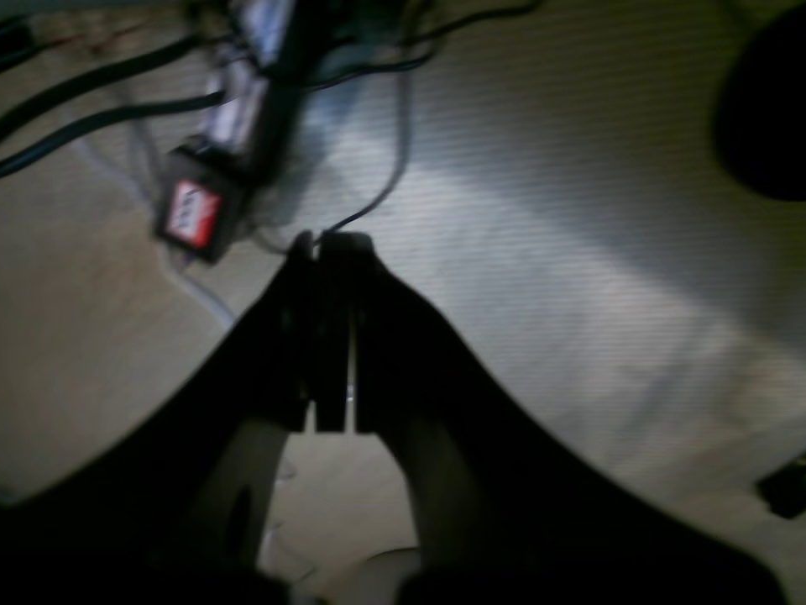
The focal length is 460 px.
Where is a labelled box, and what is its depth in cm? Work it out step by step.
Pixel: (193, 213)
Opposite edges: (182, 248), (217, 150)
Apparent span = sqrt((217 - 182)**2 + (248 - 150)**2) = 104 px
Real span ~ 12.4 cm
Distance = focal length * real span / apparent span = 460 * 12.4 / 104 = 54.8 cm
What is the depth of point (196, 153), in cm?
51.0
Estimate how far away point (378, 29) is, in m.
0.448
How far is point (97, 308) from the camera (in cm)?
72.4
